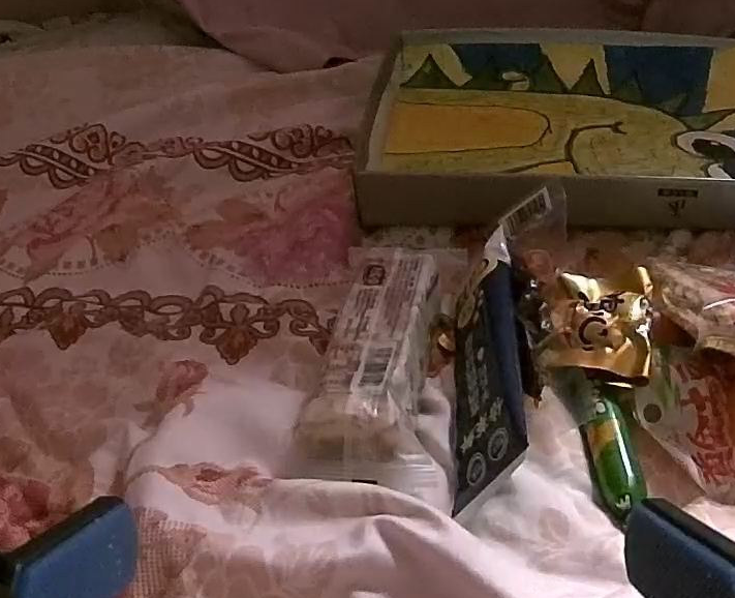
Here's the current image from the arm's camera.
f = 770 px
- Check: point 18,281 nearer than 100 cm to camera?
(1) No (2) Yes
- (2)
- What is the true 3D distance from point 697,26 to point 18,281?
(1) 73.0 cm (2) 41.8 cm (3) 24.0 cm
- (1)
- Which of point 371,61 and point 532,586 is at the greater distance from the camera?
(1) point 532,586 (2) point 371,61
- (2)
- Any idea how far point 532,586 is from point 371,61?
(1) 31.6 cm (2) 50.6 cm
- (2)
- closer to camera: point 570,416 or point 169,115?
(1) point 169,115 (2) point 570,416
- (2)
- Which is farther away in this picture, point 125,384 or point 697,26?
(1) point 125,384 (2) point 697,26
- (2)
